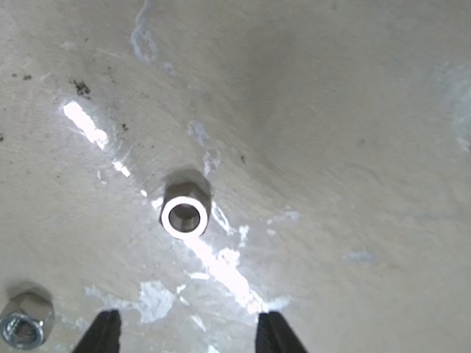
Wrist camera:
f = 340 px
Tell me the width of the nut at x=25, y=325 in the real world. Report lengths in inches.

0.8 in

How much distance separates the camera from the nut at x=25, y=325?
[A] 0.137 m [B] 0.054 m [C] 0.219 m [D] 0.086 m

[A]

